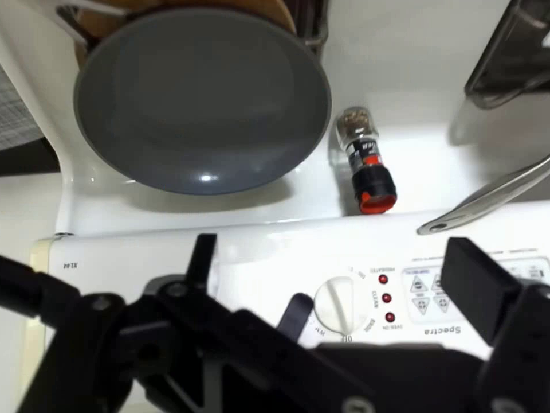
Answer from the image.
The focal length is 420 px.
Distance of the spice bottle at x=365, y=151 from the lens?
around 44.3 cm
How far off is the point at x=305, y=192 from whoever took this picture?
around 49.6 cm
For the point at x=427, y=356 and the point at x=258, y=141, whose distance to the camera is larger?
the point at x=258, y=141
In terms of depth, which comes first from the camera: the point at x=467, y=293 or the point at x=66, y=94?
the point at x=467, y=293
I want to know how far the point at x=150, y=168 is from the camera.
around 39.8 cm
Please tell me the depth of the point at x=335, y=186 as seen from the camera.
around 50.2 cm
